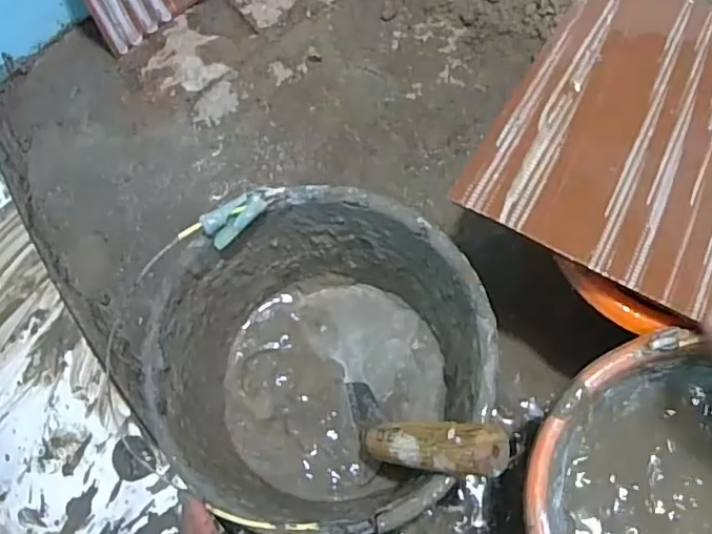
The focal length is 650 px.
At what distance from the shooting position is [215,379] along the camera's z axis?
1.972 ft

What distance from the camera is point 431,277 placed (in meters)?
0.545

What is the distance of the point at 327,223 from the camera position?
572 mm

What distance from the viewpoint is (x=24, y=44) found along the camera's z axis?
91.2 cm

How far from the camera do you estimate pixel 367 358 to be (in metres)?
0.619

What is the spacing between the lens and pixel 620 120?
51.3cm

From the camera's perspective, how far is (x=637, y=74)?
533 mm

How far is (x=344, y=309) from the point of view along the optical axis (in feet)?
2.081

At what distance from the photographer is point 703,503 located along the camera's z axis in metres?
0.489
